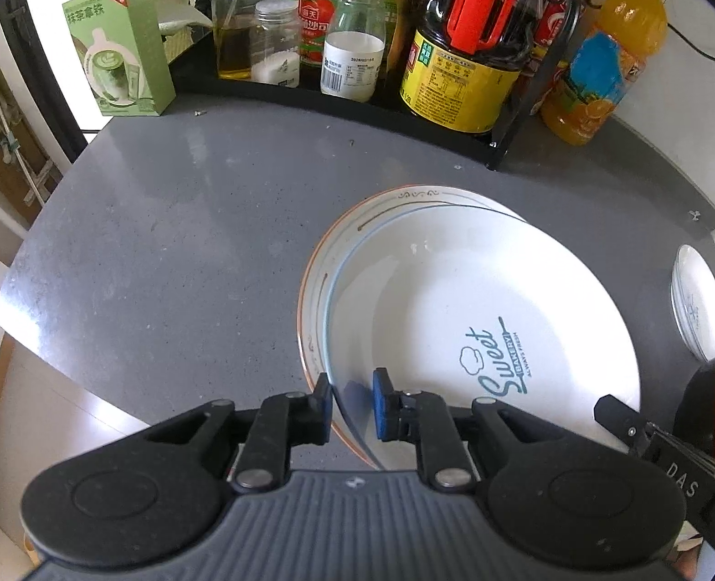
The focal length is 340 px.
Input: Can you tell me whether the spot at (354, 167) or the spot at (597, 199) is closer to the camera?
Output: the spot at (354, 167)
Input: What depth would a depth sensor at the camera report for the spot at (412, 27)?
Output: approx. 23.5 centimetres
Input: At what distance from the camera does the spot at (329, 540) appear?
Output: approx. 4.2 centimetres
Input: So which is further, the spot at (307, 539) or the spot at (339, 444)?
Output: the spot at (339, 444)
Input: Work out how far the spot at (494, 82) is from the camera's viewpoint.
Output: approx. 21.9 centimetres
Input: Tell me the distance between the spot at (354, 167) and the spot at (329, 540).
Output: approx. 26.6 centimetres
